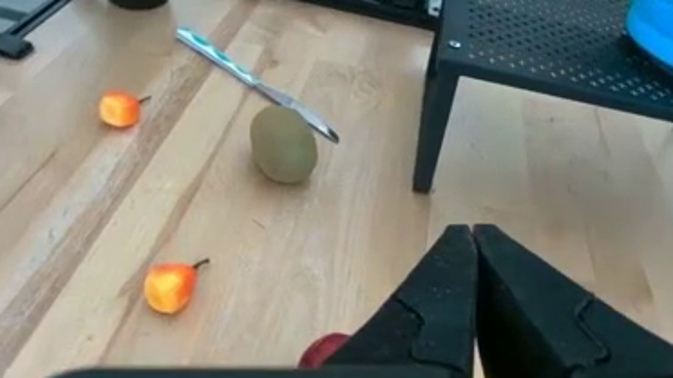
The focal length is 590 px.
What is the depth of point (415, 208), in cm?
49.5
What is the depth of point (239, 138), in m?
0.516
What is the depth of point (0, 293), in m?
0.361
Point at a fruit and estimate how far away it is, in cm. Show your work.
Location: (283, 134)
Edge pixels: (284, 107), (284, 183)
Size in pixels = 183 - 107 = 76 px
Actual size: about 6.2 cm
Distance = focal length * actual size / size in pixels = 590 * 6.2 / 76 = 48.1 cm
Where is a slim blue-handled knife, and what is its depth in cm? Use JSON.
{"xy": [185, 35], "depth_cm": 61.2}
